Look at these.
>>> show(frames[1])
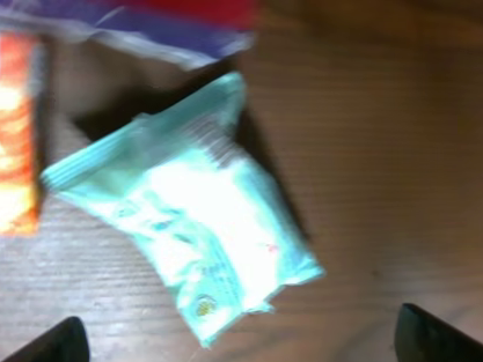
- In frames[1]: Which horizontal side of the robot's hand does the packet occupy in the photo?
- left
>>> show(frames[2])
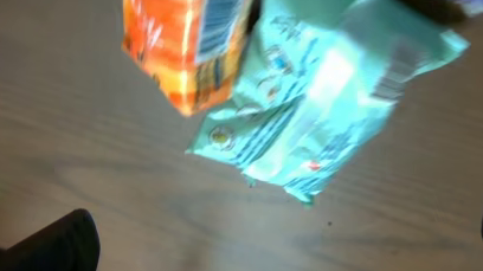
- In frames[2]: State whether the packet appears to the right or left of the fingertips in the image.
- right
